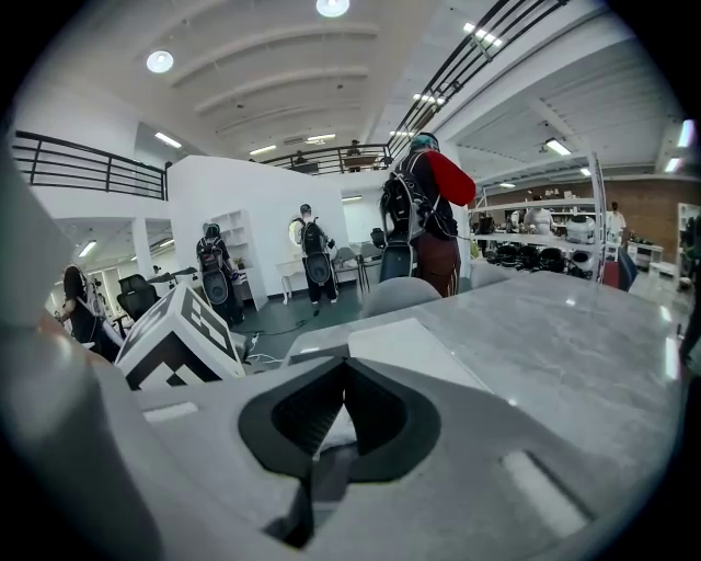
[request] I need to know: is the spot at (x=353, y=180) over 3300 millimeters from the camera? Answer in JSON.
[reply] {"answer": true}
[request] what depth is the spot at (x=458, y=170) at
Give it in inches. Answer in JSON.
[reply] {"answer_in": 28.7}
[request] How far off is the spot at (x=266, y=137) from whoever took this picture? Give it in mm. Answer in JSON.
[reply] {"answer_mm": 4486}
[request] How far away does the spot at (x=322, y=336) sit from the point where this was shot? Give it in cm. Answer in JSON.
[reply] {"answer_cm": 44.9}
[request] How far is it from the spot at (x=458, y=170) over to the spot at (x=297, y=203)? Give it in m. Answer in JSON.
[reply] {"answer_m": 2.807}
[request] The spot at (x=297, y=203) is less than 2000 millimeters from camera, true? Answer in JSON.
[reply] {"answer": false}
